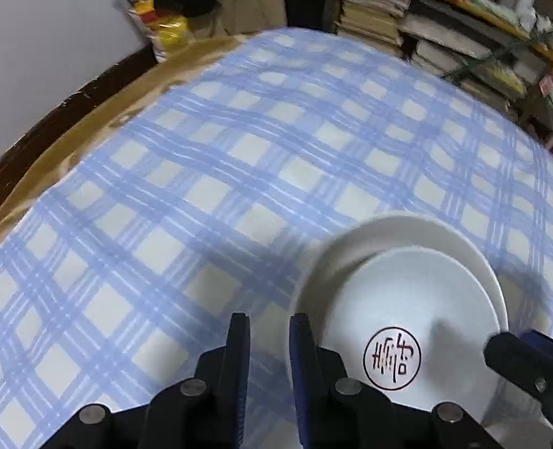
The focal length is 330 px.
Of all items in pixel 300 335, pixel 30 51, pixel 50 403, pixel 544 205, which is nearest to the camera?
pixel 300 335

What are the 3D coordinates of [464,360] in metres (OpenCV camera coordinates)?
(0.104, 0.074, 0.151)

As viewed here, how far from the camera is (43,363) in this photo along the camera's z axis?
17.3 cm

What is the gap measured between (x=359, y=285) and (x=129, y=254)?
161 millimetres

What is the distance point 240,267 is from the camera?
22.1cm

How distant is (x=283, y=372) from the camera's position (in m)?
0.187

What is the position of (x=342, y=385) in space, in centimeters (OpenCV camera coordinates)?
(1.7, 4.1, 7.6)

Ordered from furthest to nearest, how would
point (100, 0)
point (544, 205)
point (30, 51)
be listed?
point (100, 0), point (30, 51), point (544, 205)

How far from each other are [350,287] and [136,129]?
0.260 metres

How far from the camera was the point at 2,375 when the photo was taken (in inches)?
6.41

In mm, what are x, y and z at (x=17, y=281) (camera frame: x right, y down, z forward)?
(-213, 44, 209)

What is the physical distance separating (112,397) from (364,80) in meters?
0.388

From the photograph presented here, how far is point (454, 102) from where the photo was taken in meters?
0.348

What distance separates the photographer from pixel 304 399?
75mm

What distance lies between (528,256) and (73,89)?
1180mm

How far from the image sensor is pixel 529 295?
217 millimetres

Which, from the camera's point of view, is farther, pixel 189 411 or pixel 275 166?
pixel 275 166

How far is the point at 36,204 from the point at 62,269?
86 millimetres

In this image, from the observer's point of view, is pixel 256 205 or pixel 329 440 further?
pixel 256 205

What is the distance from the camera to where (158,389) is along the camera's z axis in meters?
0.177

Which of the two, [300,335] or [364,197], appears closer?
[300,335]

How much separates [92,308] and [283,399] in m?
0.142

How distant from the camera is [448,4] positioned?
0.696 meters
